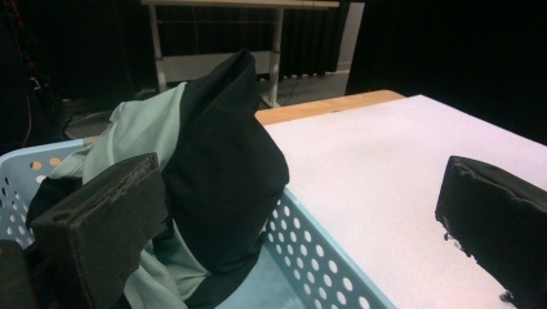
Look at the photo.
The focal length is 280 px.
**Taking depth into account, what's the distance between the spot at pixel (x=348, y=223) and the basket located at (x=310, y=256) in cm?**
12.3 cm

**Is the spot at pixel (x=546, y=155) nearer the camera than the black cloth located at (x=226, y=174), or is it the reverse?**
The black cloth located at (x=226, y=174)

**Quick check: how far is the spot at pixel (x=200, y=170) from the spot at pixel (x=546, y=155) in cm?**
61.2 cm

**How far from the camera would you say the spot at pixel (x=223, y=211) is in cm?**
20.5 cm

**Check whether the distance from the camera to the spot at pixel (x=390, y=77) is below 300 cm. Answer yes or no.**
Yes

